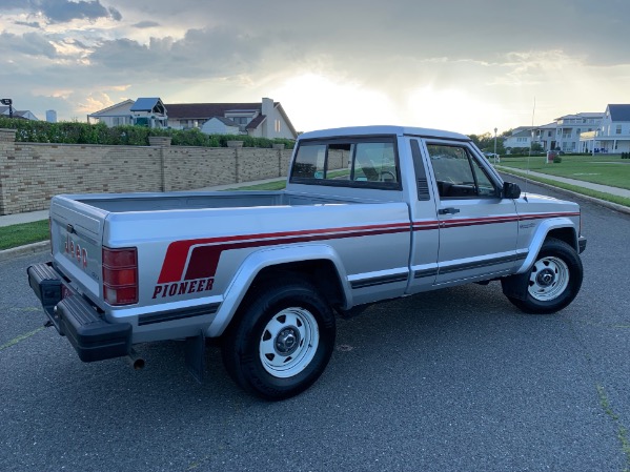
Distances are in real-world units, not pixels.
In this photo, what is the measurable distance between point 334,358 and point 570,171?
33.9 meters

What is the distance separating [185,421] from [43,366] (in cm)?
158

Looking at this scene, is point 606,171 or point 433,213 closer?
point 433,213

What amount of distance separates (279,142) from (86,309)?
31381 mm

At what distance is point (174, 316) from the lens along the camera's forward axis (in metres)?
3.05

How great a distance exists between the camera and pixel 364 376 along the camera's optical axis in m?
3.96

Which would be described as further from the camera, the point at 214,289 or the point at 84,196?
the point at 84,196

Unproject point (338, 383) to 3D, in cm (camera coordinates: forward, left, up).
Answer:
(387, -18, -116)

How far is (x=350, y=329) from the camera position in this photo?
16.5 ft

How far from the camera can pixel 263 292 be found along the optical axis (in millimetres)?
3416

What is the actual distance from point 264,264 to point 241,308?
0.38m

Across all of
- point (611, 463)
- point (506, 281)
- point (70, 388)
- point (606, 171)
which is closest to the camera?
point (611, 463)

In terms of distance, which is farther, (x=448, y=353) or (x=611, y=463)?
(x=448, y=353)

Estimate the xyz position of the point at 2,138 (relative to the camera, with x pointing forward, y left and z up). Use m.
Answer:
(11.49, 7.29, 2.28)

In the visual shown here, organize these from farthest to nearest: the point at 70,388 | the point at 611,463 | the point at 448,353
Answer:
the point at 448,353, the point at 70,388, the point at 611,463

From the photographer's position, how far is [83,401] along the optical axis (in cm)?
354

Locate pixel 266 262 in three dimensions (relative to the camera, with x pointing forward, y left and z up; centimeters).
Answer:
(327, 32, -17)

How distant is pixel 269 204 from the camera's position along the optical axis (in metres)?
5.54

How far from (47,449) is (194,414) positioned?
89 centimetres

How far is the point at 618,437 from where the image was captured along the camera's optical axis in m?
3.12

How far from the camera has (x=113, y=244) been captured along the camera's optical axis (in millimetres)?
2794

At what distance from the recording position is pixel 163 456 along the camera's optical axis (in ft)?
9.58

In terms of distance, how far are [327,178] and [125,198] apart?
6.50 feet
